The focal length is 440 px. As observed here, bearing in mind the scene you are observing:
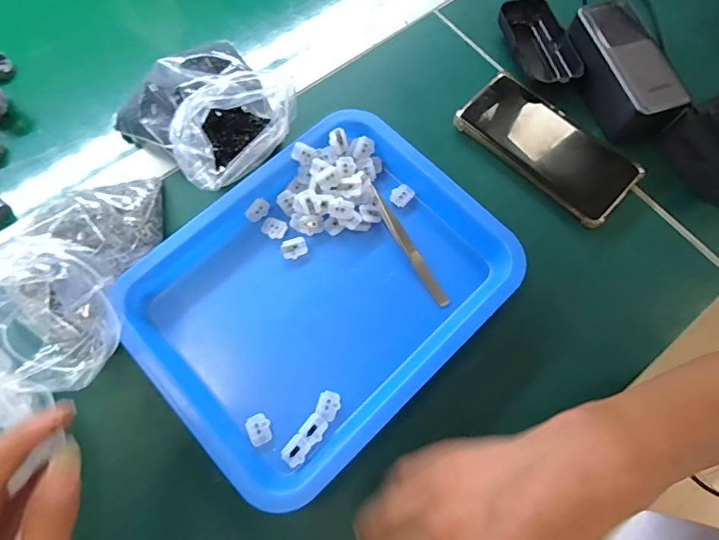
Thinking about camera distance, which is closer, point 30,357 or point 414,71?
point 30,357

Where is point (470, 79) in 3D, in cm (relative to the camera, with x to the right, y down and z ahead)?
(11.3, -19.4, 44.6)

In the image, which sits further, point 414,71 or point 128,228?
point 414,71

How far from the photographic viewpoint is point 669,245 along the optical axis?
39.8 centimetres

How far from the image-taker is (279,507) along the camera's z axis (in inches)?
11.64

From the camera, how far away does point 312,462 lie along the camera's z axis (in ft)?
1.08

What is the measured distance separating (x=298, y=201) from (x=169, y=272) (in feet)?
0.41

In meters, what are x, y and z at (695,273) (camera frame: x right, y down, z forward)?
(0.301, 0.003, 0.392)

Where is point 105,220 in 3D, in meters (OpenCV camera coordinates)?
(-0.207, -0.040, 0.356)

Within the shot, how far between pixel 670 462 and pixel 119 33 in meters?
0.83

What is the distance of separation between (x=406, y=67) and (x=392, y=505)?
1.313 ft

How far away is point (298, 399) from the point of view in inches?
13.83

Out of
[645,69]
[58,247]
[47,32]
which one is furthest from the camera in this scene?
[47,32]

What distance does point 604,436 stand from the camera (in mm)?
222

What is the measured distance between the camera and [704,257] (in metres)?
0.39

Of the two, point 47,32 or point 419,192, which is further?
point 47,32

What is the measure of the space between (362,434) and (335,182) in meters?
0.21

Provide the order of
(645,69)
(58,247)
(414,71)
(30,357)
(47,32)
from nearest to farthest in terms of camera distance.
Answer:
(58,247)
(30,357)
(645,69)
(414,71)
(47,32)

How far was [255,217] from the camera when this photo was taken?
387 mm

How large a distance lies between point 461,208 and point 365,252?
92 millimetres

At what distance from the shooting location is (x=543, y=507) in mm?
207

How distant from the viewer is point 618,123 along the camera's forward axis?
0.41 metres

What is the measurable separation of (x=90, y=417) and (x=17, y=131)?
314 millimetres
